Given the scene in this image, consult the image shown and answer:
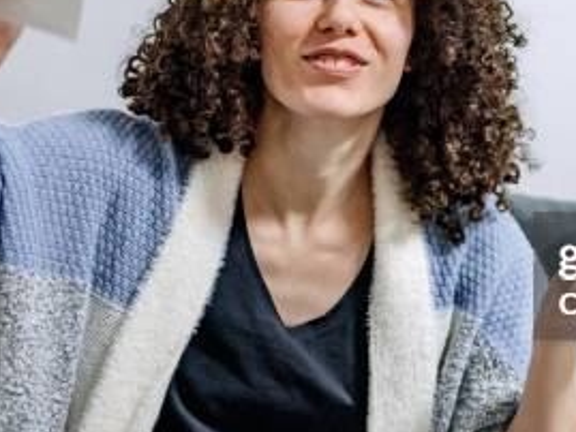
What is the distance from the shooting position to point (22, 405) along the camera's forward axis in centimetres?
99

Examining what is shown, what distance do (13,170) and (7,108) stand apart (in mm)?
557

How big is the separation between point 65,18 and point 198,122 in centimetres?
33

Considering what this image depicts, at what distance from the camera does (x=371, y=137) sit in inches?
41.4

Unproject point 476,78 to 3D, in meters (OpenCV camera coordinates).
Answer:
(0.18, -0.13, 1.04)

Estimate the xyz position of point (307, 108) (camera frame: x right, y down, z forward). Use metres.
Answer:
(0.02, -0.09, 0.95)

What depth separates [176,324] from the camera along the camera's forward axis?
39.2 inches

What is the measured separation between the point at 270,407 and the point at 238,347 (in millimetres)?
62

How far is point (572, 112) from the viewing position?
4.82 feet

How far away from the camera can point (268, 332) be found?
1008mm

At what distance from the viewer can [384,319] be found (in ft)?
3.32

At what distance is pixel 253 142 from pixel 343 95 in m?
0.14

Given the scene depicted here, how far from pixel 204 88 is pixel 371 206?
0.20 meters

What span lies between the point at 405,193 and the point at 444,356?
16 cm

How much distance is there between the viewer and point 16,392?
0.98m

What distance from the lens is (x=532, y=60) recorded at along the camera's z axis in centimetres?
145

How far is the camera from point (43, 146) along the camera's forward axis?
3.19 feet

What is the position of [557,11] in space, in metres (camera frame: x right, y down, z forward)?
(0.37, -0.28, 1.44)
